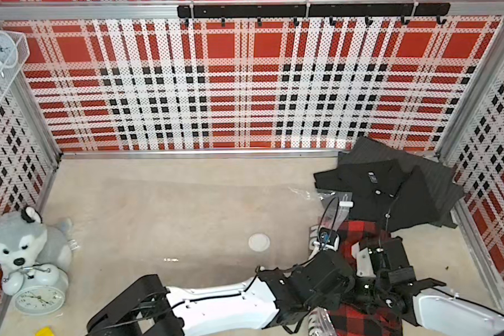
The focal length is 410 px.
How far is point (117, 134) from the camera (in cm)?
124.3
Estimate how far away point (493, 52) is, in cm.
99.4
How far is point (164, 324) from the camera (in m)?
0.469
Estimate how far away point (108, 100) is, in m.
1.140
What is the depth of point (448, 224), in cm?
105.8
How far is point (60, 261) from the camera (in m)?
0.962
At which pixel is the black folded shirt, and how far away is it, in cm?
(391, 187), 111.2 cm
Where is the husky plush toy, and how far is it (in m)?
(20, 239), 0.824 m
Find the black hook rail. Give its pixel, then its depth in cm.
(404, 10), 89.9 cm
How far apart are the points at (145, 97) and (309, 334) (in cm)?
74.8
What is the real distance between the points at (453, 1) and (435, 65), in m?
0.178
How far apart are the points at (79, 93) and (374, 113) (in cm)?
83.4
